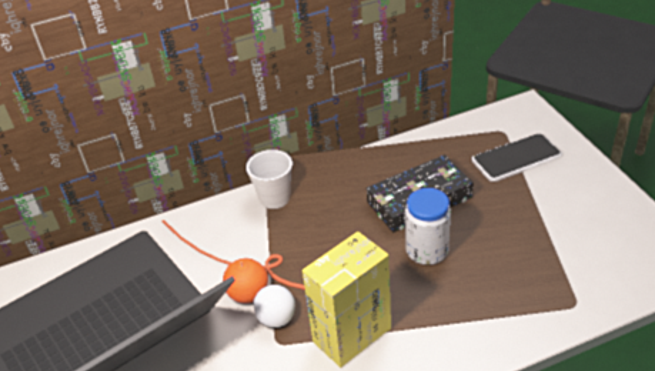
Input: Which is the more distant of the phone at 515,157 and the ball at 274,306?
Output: the phone
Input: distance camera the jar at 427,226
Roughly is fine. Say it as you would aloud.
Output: one hundred twenty centimetres
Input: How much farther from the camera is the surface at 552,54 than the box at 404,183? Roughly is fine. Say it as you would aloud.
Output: eighty-eight centimetres
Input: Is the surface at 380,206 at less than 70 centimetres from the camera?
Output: no
